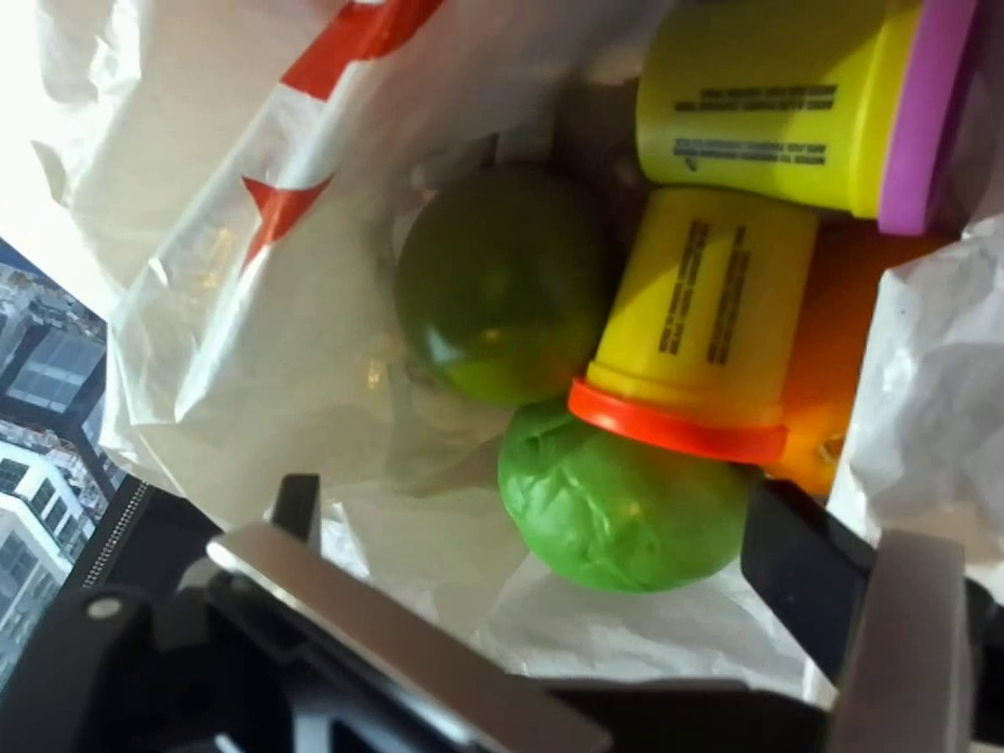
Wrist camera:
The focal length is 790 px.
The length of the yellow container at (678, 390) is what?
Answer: Around 57 mm.
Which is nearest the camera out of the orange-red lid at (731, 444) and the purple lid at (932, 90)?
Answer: The purple lid.
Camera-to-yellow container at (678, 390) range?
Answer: Around 177 mm.
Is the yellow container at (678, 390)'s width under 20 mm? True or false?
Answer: False.
